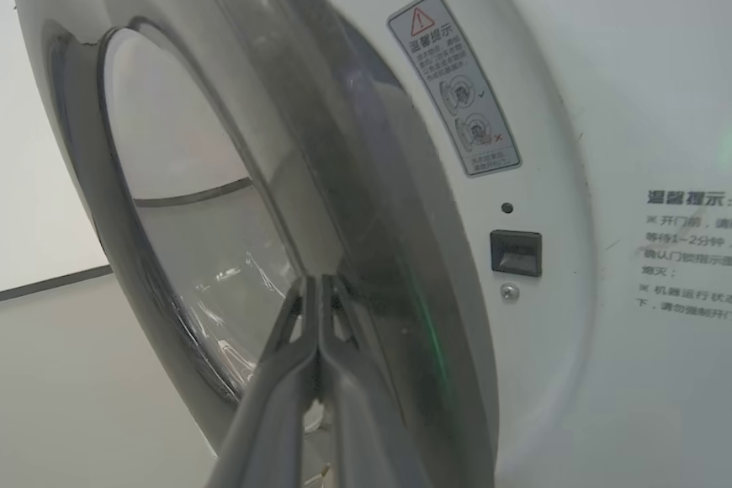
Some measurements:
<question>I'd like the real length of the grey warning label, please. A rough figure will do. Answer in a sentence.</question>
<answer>The estimated length of the grey warning label is 8 cm.</answer>
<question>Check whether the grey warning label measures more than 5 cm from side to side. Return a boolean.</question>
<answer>false</answer>
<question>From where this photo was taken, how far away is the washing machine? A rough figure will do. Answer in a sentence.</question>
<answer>The range from the camera to the washing machine is 16 cm.</answer>
